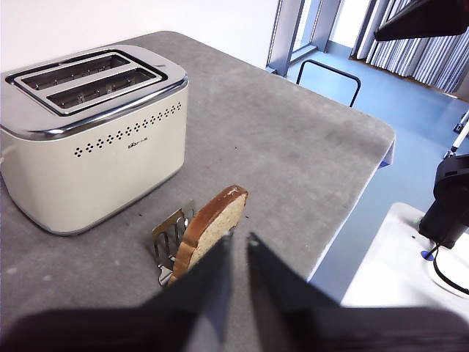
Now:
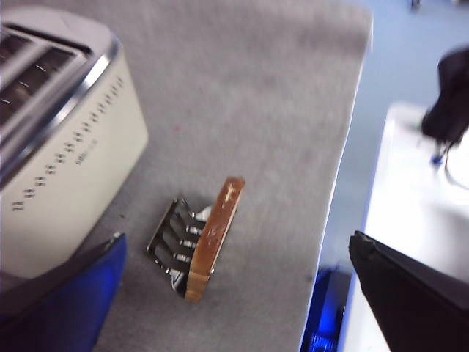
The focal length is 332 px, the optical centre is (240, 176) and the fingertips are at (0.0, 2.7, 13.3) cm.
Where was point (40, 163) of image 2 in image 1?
[105, 130]
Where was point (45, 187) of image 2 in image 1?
[101, 150]
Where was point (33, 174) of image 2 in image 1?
[97, 134]
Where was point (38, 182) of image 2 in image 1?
[97, 142]
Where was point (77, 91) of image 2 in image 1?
[148, 95]
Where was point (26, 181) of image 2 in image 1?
[91, 137]
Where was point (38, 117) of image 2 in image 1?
[114, 103]
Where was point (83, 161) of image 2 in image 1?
[133, 148]
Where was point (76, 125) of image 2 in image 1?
[138, 117]
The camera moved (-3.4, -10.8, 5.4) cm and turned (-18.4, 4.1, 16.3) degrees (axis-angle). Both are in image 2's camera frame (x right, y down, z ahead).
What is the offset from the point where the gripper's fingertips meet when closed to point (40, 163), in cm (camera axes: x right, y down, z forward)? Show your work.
Match in image 1: (105, 130)
Lens distortion: small
Without the rotation = (105, 130) rotated by (18.4, -4.1, -16.3) degrees = (39, 61)
Shift in y = 61 − 163 = -102 px
Pixels from centre = 61 − 176 = -115 px
Depth = (focal length × move down − pixels from centre × move ahead) / shift = (332 × (-10.8) − (-115) × 5.4) / (-102) = (-3585.6 − (-621)) / (-102) = -2964.6 / (-102) = 29.1 cm
Right of the camera ≈ -17.3 cm
Down from the camera ≈ -1.1 cm
Offset = (right, down, depth) − fingertips = (-17.3, -1.1, 29.1) − (0.0, 2.7, 13.3) = (-17.3, -3.8, 15.8) cm
If I closed now, would that point be between the fingertips? no
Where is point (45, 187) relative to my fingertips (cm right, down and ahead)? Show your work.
Match in image 1: (101, 150)
Lens distortion: small
Without the rotation = (101, 150) rotated by (18.4, -4.1, -16.3) degrees = (45, 84)
Shift in y = 84 − 187 = -103 px
Pixels from centre = 84 − 176 = -92 px
Depth = (focal length × move down − pixels from centre × move ahead) / shift = (332 × (-10.8) − (-92) × 5.4) / (-103) = (-3585.6 − (-496.8)) / (-103) = -3088.8 / (-103) = 30.0 cm
Right of the camera ≈ -17.4 cm
Down from the camera ≈ 1.0 cm
Offset = (right, down, depth) − fingertips = (-17.4, 1.0, 30.0) − (0.0, 2.7, 13.3) = (-17.4, -1.7, 16.7) cm
If I closed now, would that point be between the fingertips? no
